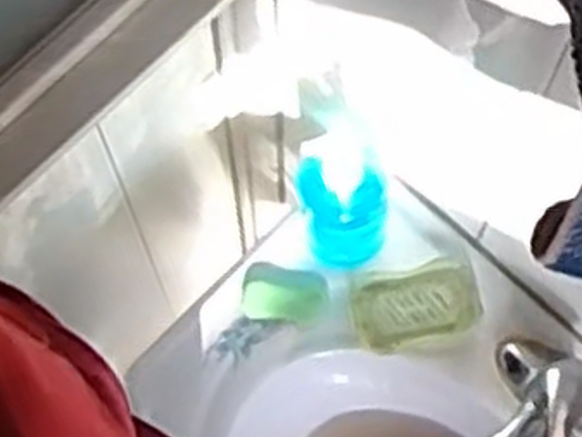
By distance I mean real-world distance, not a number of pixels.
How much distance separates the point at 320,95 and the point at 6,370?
0.717 metres

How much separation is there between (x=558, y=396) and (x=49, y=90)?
0.452 meters

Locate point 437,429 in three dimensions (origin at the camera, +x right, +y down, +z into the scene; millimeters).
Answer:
(131, 188, 1004)

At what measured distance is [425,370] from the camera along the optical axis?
0.982 metres

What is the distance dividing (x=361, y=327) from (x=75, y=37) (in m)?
0.338

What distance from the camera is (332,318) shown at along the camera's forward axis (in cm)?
96.9

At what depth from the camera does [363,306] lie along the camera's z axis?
97.0cm

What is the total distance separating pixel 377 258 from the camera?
3.226 feet

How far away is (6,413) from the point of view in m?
0.297

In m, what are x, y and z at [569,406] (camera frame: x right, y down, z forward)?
(0.217, 0.147, 0.878)

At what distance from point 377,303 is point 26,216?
1.017ft

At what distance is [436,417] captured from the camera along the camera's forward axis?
100.2 cm

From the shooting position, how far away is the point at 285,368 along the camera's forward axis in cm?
97.2

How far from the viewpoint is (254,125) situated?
1206mm

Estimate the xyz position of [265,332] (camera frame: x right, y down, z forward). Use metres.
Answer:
(-0.022, 0.099, 0.979)

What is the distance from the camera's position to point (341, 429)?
1.014 metres

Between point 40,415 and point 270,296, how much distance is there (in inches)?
26.17
